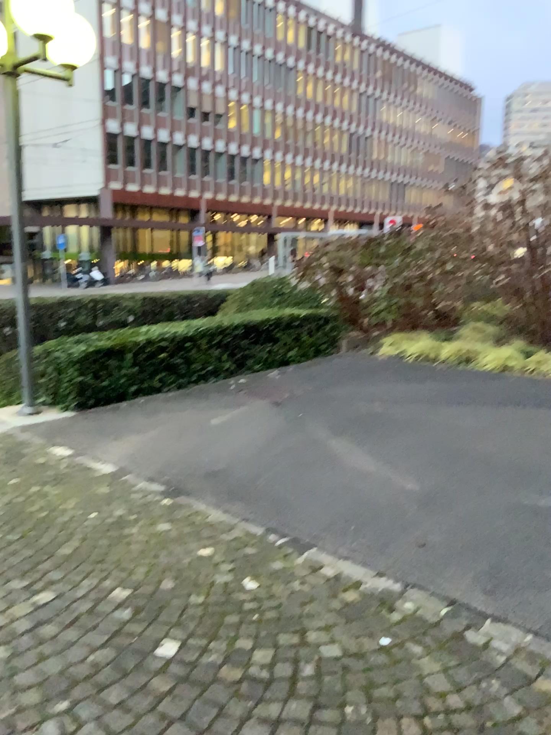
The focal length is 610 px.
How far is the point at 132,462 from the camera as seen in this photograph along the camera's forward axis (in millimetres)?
4512

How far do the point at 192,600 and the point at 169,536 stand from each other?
26.1 inches

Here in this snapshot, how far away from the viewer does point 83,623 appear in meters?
2.56

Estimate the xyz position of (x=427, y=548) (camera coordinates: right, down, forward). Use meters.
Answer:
(0.81, 1.00, 3.23)

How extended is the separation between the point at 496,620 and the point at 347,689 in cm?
81

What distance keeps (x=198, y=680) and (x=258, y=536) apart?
46.1 inches

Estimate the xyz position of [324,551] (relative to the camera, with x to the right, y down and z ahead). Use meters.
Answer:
(0.26, 1.00, 3.19)

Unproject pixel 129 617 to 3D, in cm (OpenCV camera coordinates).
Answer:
(-62, 110, 260)

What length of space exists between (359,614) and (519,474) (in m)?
2.22

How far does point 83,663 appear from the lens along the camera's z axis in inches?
90.7

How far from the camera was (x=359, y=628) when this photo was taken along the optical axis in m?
2.52

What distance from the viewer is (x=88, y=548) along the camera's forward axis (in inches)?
127

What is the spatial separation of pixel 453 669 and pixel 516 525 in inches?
56.1

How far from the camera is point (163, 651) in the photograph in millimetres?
2365

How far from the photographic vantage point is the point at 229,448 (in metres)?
4.86

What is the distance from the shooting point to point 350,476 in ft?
14.0

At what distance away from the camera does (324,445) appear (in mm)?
4945
